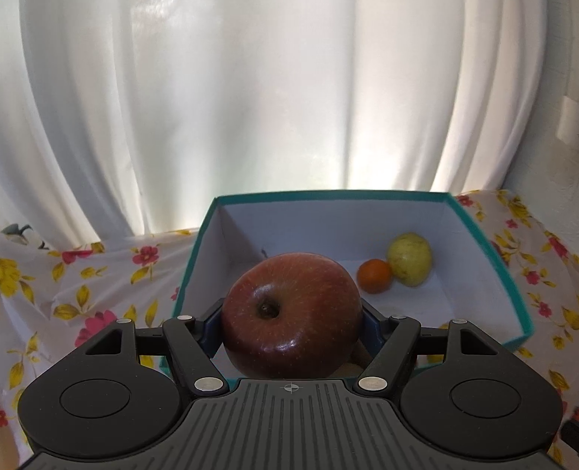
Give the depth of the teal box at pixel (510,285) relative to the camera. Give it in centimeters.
18.9 cm
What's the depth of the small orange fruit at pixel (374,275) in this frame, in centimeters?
30.5 cm
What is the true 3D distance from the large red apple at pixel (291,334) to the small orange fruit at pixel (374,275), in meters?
0.227 m
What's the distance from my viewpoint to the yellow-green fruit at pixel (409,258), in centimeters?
30.2 cm
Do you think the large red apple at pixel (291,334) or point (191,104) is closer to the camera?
The large red apple at pixel (291,334)
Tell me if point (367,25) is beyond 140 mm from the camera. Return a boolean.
True
